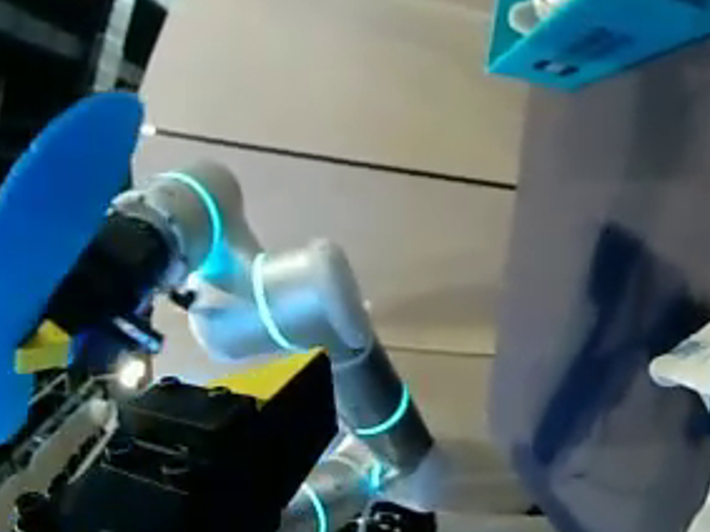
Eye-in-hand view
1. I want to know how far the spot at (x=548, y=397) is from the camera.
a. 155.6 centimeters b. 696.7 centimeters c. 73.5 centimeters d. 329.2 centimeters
c.
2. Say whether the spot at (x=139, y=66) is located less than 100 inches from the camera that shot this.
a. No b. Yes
a.
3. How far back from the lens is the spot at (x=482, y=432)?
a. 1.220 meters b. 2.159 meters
b.
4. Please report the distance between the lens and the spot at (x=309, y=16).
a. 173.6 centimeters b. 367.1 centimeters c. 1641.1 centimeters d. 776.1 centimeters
a.
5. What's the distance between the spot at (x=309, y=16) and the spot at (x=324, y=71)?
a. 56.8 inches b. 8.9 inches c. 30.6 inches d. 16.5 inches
b.
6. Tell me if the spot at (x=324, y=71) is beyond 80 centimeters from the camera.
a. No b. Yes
b.
